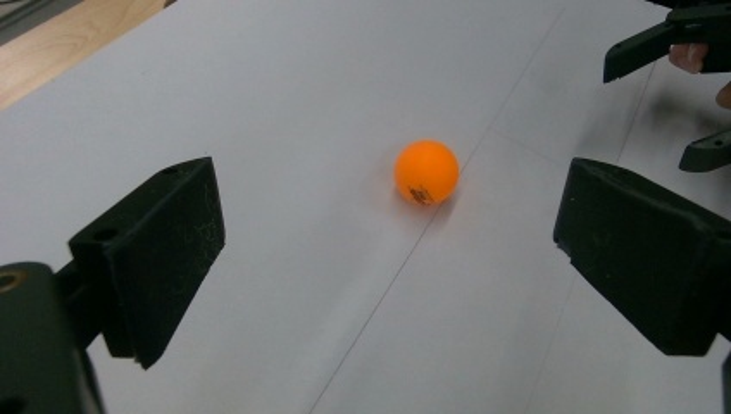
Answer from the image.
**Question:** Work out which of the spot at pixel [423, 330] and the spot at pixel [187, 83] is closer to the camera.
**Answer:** the spot at pixel [423, 330]

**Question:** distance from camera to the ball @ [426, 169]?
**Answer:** 217 mm

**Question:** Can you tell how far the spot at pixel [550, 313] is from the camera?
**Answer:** 216 mm

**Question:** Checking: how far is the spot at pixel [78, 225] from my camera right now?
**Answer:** 227 mm

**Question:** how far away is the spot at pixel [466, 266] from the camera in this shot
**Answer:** 227 mm

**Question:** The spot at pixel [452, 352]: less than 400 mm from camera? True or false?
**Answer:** true

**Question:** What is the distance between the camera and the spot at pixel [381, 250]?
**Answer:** 229 mm

